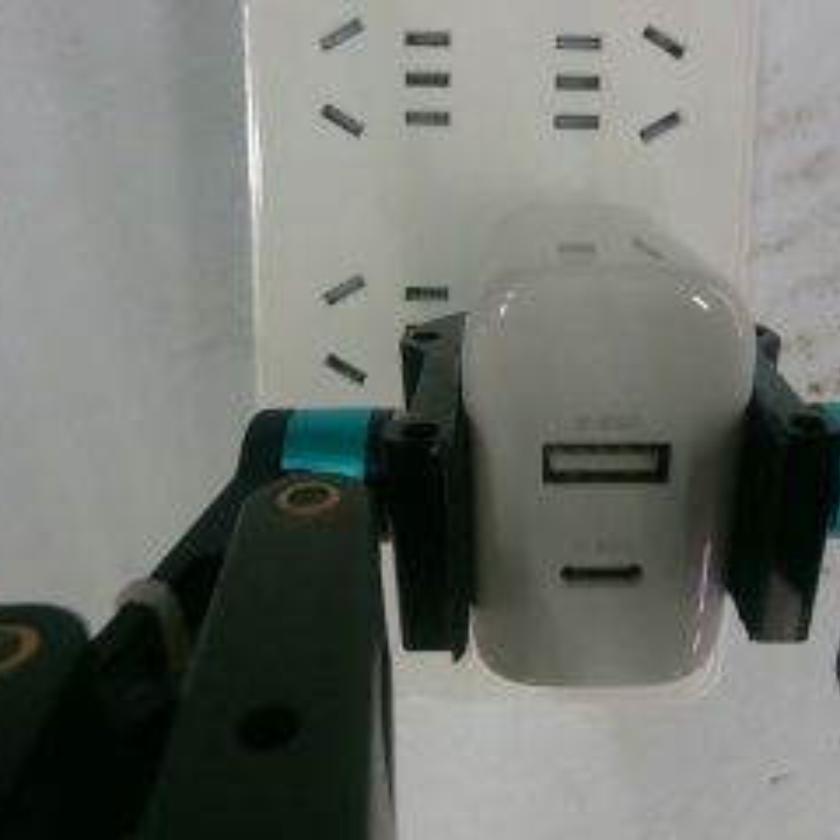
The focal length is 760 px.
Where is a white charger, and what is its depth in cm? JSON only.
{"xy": [607, 362], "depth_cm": 6.8}
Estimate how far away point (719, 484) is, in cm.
7.2
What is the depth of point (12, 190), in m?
0.157
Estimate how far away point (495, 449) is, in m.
0.071
